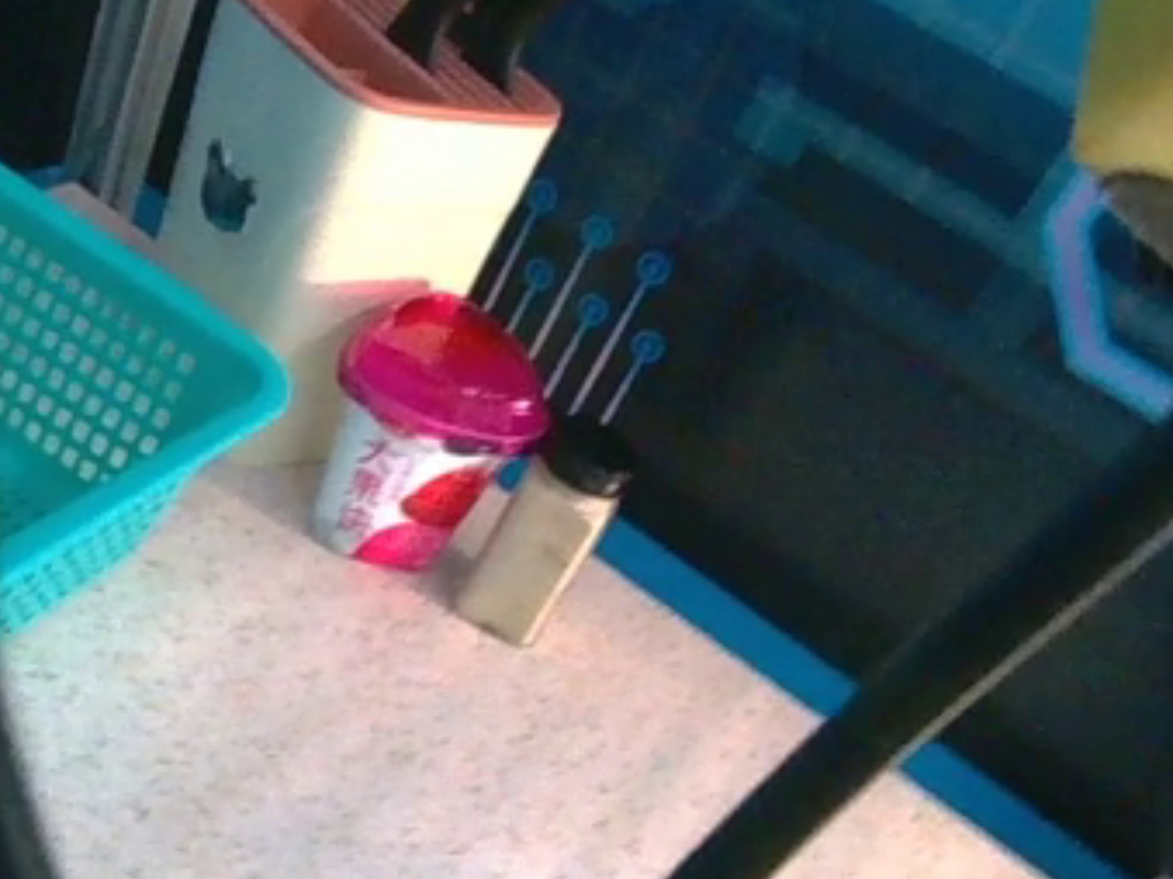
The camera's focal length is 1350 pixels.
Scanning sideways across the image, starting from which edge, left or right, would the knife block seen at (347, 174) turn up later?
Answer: right
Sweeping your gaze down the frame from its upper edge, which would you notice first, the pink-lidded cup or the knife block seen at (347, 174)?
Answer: the knife block
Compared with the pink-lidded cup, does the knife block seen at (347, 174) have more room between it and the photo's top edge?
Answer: no
